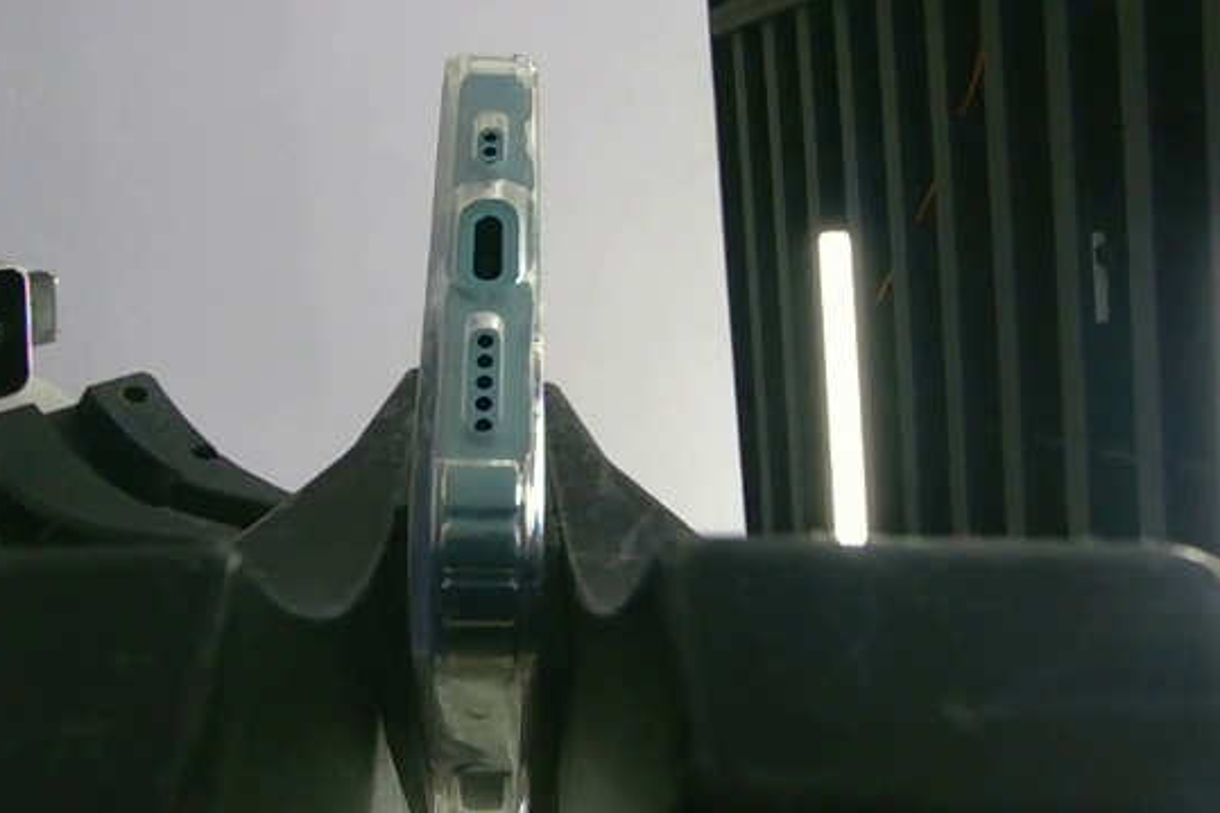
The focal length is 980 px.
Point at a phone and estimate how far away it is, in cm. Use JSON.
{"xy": [478, 490], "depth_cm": 8.8}
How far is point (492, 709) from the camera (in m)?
0.090
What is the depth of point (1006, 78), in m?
1.979
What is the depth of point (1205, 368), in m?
1.726
